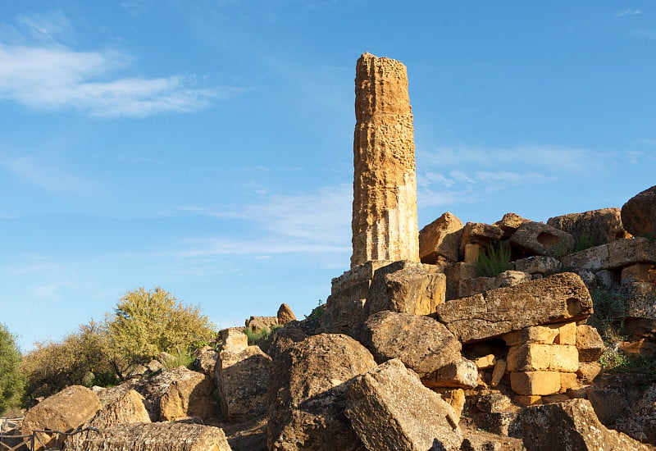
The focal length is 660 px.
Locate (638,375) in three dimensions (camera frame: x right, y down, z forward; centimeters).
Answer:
(457, 220, 973)

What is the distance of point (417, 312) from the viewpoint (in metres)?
10.4

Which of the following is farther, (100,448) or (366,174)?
(366,174)

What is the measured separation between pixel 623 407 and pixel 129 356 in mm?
18710

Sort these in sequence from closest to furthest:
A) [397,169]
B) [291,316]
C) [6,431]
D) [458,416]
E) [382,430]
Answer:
1. [382,430]
2. [458,416]
3. [6,431]
4. [397,169]
5. [291,316]

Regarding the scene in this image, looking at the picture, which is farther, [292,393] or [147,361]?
[147,361]

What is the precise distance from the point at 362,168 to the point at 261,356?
19.9 feet

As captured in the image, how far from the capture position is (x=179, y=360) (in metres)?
15.6

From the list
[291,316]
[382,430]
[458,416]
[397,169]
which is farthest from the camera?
[291,316]

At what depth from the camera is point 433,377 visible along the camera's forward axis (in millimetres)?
8828

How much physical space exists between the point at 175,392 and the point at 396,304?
4096mm

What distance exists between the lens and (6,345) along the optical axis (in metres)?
27.7

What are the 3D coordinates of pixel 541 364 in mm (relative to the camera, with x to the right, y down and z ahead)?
(3037, 1976, 9406)

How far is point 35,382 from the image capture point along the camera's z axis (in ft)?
96.8

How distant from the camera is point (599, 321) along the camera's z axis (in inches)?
445

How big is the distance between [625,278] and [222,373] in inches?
302

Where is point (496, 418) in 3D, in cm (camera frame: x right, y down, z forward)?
(223, 256, 876)

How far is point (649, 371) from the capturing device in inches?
382

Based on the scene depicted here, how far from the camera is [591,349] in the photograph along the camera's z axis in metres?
10.0

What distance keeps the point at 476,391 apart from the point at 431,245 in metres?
7.80

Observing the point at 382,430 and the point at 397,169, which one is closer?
the point at 382,430

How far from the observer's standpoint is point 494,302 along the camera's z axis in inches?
386

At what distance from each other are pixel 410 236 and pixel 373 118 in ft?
9.92
